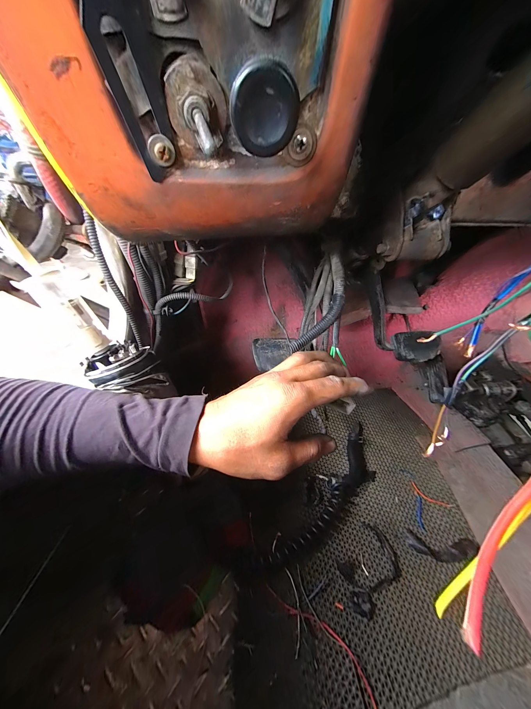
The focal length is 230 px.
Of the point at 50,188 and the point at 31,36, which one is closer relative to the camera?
the point at 31,36

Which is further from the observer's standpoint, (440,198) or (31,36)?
(440,198)

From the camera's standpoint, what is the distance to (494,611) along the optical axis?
0.295 meters

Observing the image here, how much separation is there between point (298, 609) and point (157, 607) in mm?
180

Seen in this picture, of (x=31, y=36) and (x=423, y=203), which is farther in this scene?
(x=423, y=203)

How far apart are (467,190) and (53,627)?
27.81 inches

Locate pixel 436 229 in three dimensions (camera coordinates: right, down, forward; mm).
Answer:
(176, -129, 232)

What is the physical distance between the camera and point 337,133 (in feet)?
0.382

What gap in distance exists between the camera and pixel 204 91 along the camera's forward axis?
10.0 cm

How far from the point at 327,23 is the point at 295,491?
45.5 centimetres

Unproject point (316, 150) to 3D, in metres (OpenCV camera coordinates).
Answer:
(0.028, -0.110, 0.122)

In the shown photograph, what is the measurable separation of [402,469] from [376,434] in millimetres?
74

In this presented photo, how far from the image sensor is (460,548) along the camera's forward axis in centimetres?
33.5

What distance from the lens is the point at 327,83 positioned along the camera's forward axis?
103 mm

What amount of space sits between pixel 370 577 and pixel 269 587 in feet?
0.457

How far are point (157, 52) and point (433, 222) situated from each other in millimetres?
262

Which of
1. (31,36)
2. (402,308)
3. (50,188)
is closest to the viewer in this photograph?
(31,36)

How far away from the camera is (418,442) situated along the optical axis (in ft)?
1.478

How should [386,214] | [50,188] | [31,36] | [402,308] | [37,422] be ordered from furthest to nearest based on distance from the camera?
[402,308] → [386,214] → [50,188] → [37,422] → [31,36]

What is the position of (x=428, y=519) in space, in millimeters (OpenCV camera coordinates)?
(263, 265, 362)

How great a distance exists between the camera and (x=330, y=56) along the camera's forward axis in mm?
96

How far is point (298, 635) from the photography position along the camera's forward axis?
27.4 centimetres

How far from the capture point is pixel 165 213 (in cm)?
14.5
